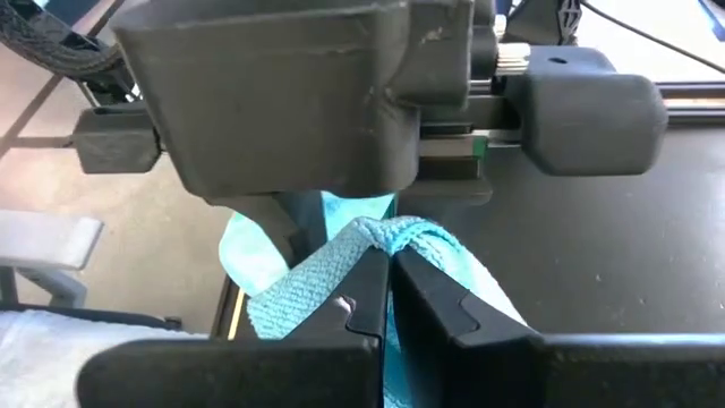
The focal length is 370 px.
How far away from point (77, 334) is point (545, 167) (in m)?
0.737

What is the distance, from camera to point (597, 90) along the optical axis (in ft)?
0.327

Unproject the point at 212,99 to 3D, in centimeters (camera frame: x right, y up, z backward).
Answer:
(-2.7, 1.9, -6.8)

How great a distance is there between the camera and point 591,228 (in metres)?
0.441

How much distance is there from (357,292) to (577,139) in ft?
0.247

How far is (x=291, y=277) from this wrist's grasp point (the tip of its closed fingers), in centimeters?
3.5

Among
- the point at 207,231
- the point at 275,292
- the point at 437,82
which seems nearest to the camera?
the point at 437,82

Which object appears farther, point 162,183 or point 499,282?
point 162,183

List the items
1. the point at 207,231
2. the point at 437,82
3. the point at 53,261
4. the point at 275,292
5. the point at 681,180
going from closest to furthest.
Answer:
the point at 437,82 → the point at 275,292 → the point at 681,180 → the point at 53,261 → the point at 207,231

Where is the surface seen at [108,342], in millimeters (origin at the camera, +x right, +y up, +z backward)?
(-398, -221, -576)

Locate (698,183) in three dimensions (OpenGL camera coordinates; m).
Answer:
(0.431, 0.025, -0.466)

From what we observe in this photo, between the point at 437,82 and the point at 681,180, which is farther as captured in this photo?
the point at 681,180

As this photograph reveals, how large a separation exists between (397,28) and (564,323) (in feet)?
1.359

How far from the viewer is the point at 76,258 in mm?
606

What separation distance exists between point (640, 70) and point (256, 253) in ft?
2.058

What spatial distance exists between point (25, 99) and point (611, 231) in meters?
2.711

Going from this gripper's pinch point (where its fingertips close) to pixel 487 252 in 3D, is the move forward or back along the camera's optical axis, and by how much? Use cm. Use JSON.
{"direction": "forward", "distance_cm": 32.3}

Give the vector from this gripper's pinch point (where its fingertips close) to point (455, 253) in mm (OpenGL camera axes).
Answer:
(19, 3, -5)

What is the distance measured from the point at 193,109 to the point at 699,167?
0.630 meters

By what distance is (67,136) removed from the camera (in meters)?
1.815

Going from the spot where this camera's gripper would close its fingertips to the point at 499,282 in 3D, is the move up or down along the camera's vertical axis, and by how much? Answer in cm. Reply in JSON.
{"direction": "down", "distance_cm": 7.1}

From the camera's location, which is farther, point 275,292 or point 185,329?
point 185,329

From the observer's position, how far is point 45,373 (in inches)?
21.80

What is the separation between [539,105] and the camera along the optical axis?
0.102m

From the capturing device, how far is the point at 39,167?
1700 millimetres

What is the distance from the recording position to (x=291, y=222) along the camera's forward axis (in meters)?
0.136

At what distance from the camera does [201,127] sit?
72mm
